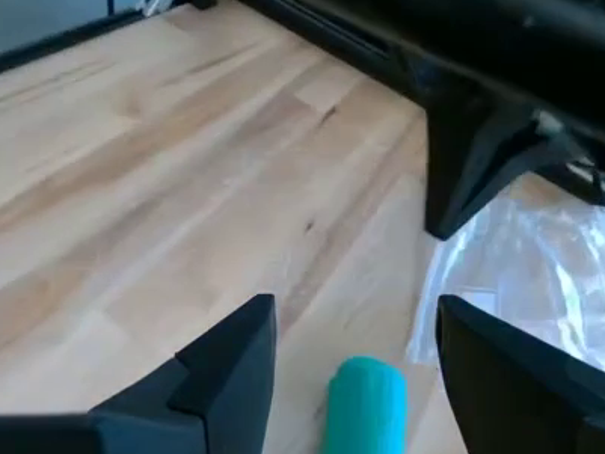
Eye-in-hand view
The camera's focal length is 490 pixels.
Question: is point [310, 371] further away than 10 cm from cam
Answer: Yes

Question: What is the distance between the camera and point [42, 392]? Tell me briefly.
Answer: Estimated at 22.3 cm.

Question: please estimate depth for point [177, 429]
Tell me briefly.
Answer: 5.2 cm from the camera.

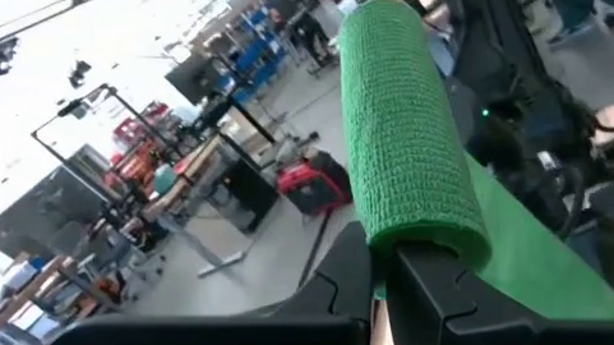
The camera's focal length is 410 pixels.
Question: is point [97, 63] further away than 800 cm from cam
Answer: No

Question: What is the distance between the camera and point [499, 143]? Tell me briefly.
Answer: Estimated at 34.2 cm.

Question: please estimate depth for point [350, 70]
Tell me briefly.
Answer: 13.0 cm from the camera.

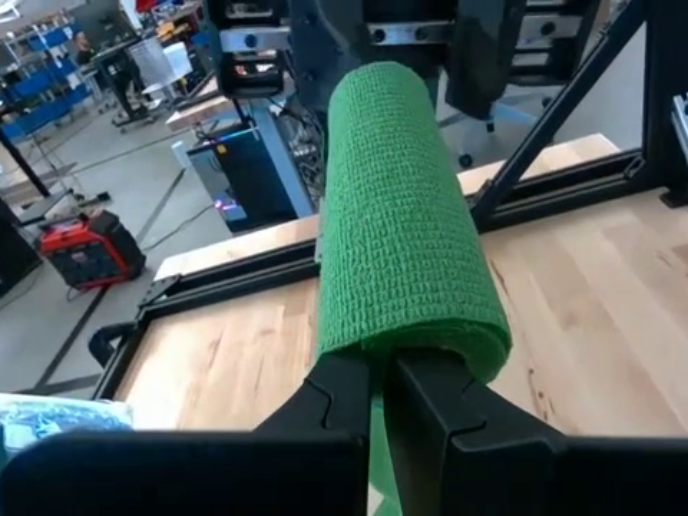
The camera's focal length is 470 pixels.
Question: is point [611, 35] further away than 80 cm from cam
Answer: No

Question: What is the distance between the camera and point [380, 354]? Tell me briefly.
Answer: Estimated at 8.7 cm.

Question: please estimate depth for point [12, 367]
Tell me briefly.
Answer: 225.6 cm from the camera.

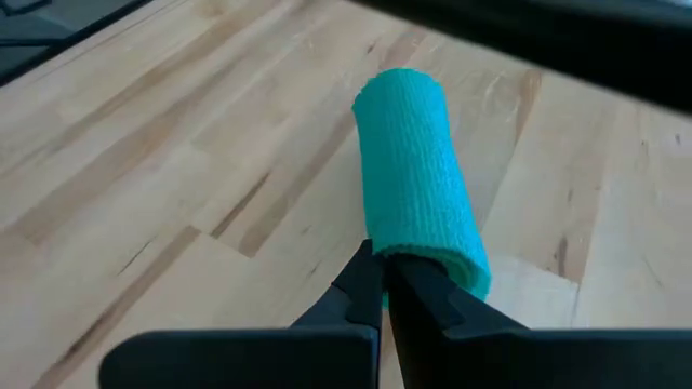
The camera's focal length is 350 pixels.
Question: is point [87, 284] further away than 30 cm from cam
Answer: No

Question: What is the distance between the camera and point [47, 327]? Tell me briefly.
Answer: Estimated at 14.9 cm.

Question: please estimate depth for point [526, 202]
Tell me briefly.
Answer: 16.6 cm from the camera.

